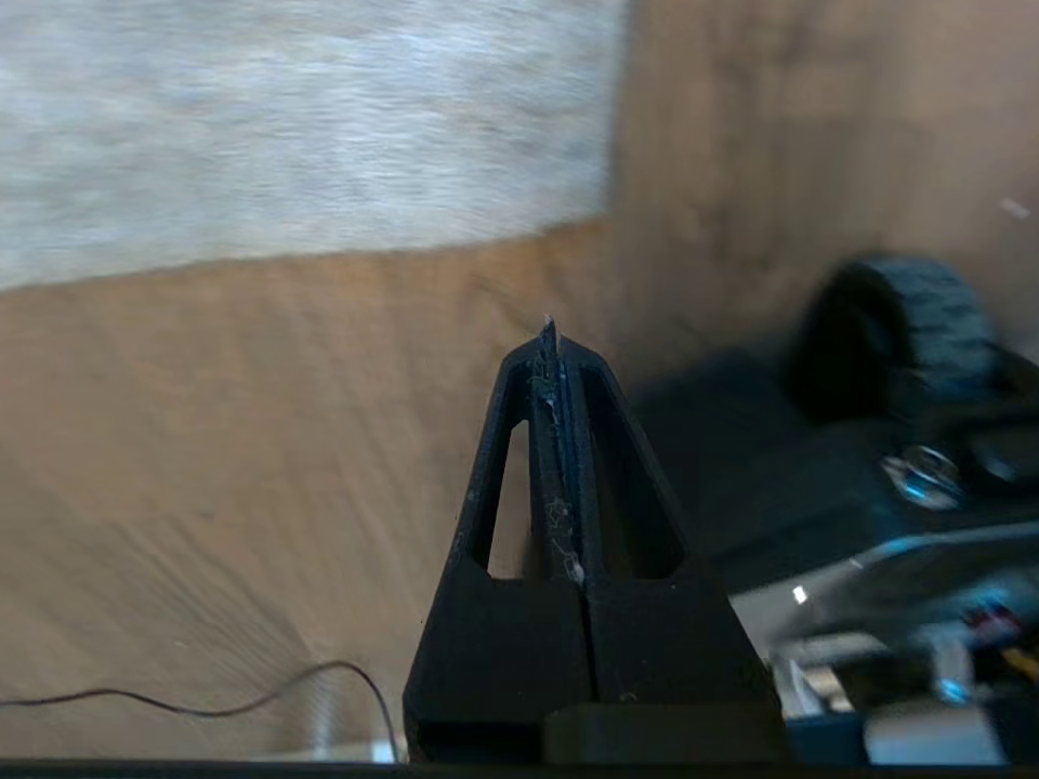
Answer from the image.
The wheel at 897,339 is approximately 14.2 cm in width.
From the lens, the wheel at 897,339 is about 46.4 cm away.
